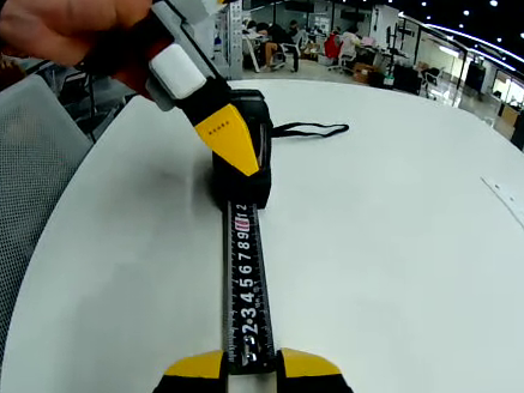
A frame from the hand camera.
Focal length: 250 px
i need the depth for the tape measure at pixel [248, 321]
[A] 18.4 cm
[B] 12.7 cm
[B]
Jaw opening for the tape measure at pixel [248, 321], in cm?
2.2 cm
